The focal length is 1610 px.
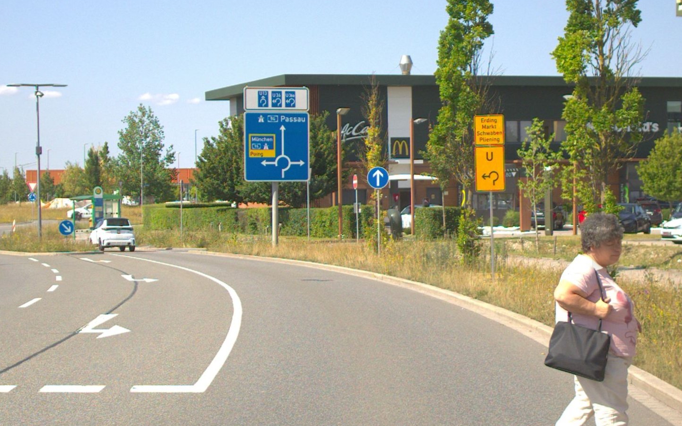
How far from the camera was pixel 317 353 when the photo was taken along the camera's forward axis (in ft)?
56.6

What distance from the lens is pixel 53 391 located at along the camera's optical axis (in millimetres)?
13294

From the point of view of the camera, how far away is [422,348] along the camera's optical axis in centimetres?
1795

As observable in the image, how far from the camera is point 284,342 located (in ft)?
60.7

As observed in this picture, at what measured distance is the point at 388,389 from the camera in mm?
13745

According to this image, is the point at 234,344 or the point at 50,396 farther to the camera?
the point at 234,344

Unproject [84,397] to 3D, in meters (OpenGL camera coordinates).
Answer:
(-2.07, -1.47, -12.96)

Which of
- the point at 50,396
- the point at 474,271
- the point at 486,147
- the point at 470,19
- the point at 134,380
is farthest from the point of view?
the point at 470,19

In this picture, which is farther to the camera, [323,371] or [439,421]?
[323,371]

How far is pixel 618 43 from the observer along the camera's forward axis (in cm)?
2357

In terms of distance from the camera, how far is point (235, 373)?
14906 millimetres

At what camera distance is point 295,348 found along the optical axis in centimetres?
1789

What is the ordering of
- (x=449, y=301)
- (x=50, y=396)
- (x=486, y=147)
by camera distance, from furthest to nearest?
(x=486, y=147) > (x=449, y=301) > (x=50, y=396)

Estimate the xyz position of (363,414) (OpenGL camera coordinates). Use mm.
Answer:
(168, -1482, -11930)

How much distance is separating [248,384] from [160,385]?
752 mm

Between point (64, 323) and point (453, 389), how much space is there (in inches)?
363

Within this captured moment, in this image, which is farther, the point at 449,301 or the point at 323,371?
the point at 449,301

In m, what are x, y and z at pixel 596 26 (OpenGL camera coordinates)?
(3.72, 2.70, -23.65)

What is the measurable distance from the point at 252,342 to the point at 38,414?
21.7ft

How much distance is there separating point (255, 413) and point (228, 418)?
50 centimetres

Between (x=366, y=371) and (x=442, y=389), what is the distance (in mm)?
1496

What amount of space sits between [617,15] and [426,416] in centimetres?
1298

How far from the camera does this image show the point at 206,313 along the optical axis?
23850 millimetres
